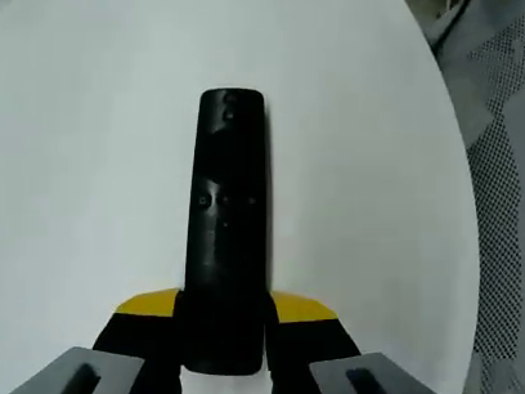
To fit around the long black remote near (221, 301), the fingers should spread 4 centimeters.
